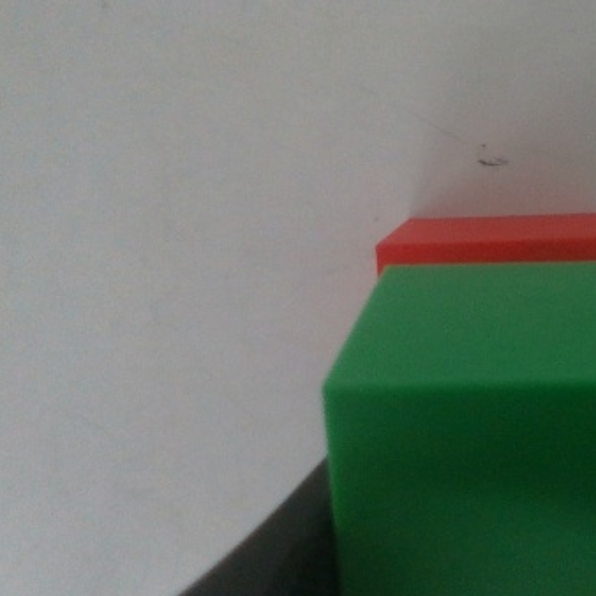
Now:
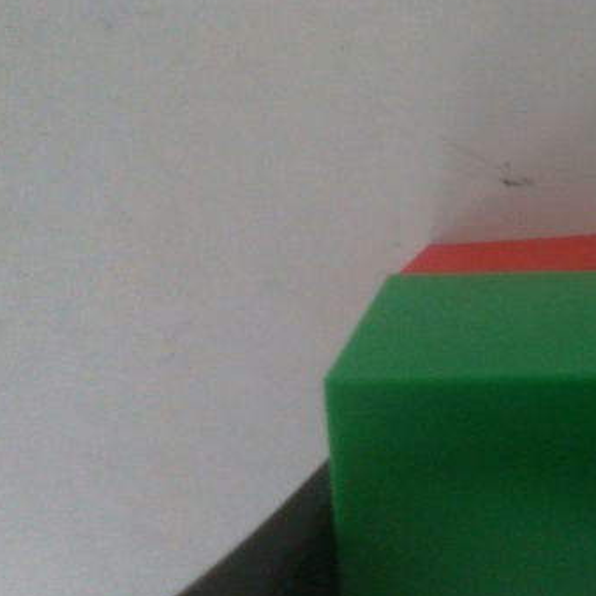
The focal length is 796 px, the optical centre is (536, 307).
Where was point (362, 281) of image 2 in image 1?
[344, 253]
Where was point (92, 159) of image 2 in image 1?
[84, 131]
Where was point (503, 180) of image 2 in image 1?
[479, 160]
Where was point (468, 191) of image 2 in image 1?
[446, 170]
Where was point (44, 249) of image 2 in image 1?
[35, 217]
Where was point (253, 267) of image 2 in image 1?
[239, 238]
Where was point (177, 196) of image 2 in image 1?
[166, 168]
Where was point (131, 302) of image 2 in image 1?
[119, 270]
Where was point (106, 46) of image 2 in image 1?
[101, 23]
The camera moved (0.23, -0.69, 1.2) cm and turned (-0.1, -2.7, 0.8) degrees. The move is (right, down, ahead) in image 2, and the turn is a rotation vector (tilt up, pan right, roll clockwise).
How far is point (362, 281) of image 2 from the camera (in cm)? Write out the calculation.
Same point in image 1: (344, 253)
Lens distortion: small
Without the rotation = (344, 253) rotated by (0.1, 2.7, -0.8) degrees = (383, 255)
Shift in y = 255 − 281 = -26 px
Pixels from centre = 255 − 307 = -52 px
Depth = (focal length × move down − pixels from centre × move ahead) / shift = (796 × (-0.69) − (-52) × 1.2) / (-26) = (-549.24 − (-62.4)) / (-26) = -486.84 / (-26) = 18.7 cm
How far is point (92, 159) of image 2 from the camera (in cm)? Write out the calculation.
Same point in image 1: (84, 131)
Lens distortion: small
Without the rotation = (84, 131) rotated by (0.1, 2.7, -0.8) degrees = (130, 140)
Shift in x = 130 − 92 = 38 px
Pixels from centre = 130 − 536 = -406 px
Depth = (focal length × move right − pixels from centre × move ahead) / shift = (796 × 0.23 − (-406) × 1.2) / 38 = (183.08 − (-487.2)) / 38 = 670.28 / 38 = 17.6 cm
